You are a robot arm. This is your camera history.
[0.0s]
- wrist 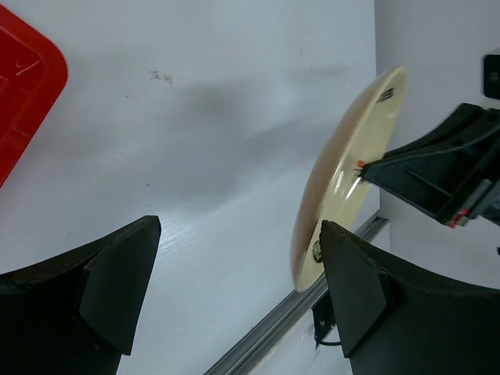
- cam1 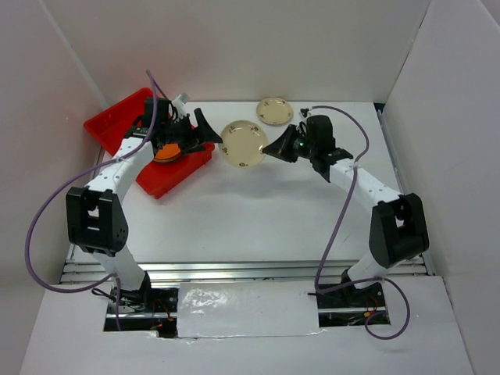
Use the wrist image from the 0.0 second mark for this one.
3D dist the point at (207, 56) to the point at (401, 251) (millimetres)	761
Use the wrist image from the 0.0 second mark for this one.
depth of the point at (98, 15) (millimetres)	274
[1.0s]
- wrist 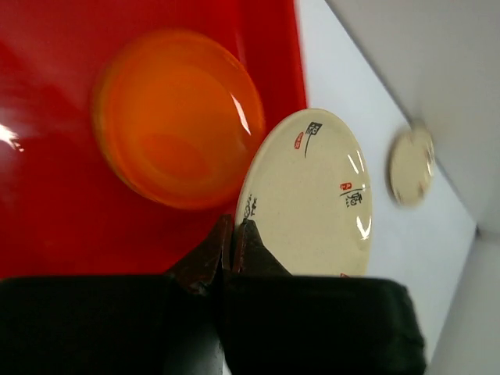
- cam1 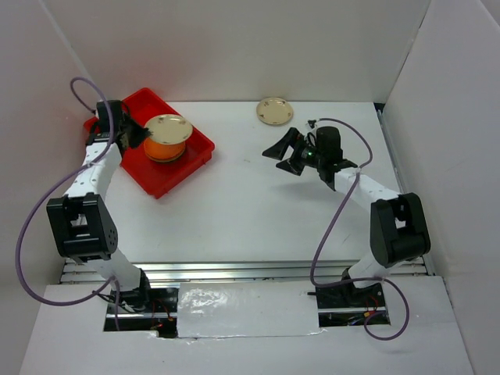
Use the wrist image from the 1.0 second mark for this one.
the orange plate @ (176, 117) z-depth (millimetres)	279
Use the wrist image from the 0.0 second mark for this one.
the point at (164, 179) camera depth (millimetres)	342
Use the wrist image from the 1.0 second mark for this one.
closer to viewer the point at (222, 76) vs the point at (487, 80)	point at (222, 76)
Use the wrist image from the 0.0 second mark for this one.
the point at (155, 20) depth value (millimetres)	312
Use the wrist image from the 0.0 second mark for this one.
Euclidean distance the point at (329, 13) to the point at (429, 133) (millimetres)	369
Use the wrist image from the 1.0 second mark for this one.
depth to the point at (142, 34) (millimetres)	280
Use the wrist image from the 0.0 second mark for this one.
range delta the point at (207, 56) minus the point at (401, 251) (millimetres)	-492
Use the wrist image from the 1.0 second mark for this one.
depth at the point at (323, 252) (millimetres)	199
